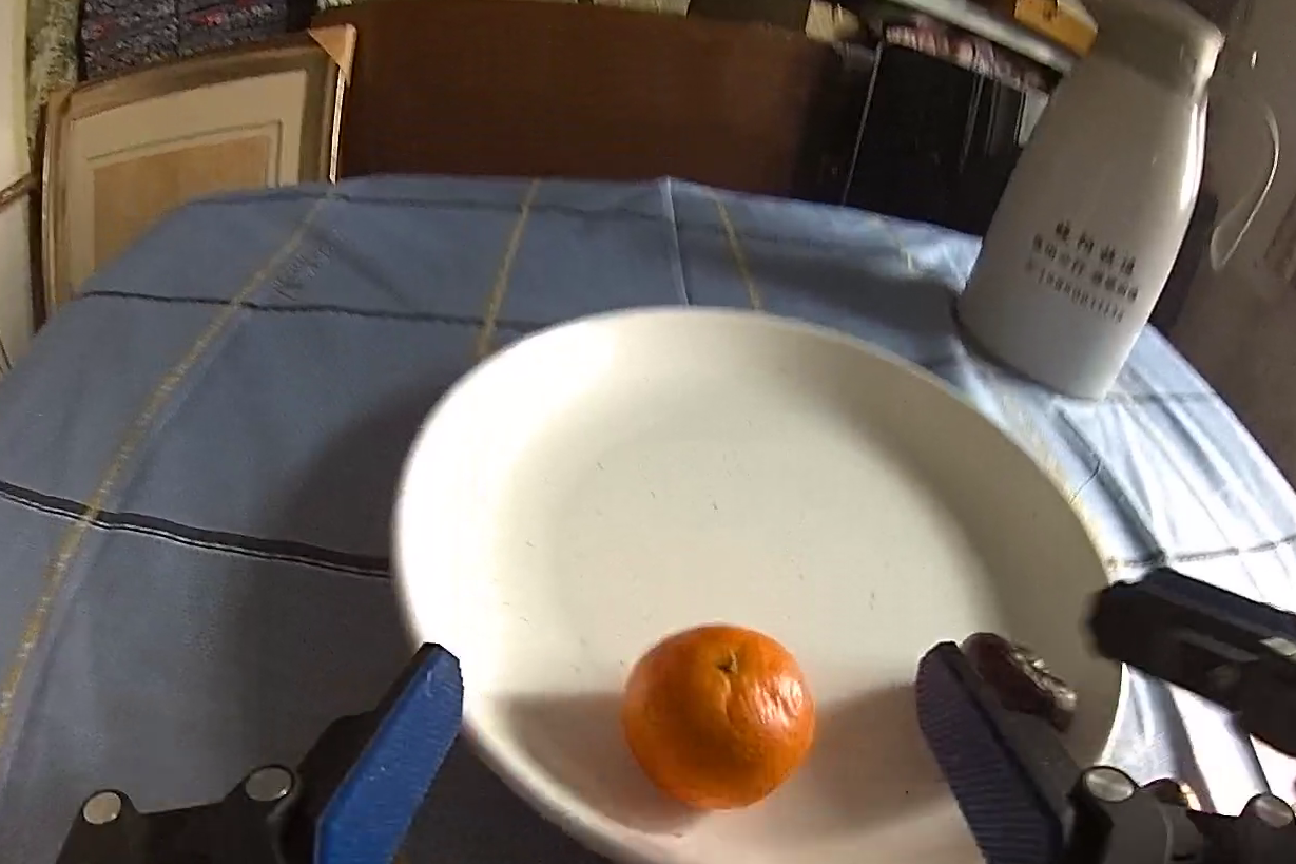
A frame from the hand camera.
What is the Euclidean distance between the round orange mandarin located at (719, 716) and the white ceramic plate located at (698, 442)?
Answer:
149 mm
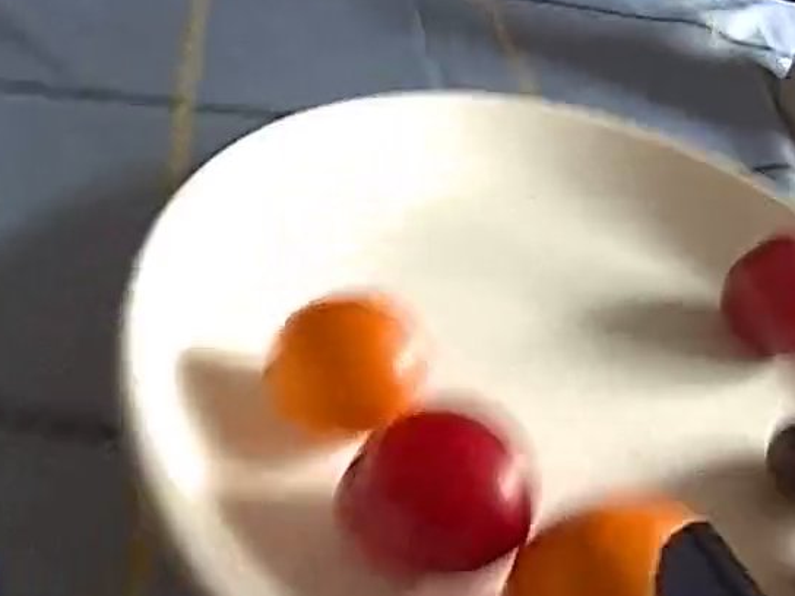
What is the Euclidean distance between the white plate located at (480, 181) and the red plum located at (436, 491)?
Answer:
157 mm
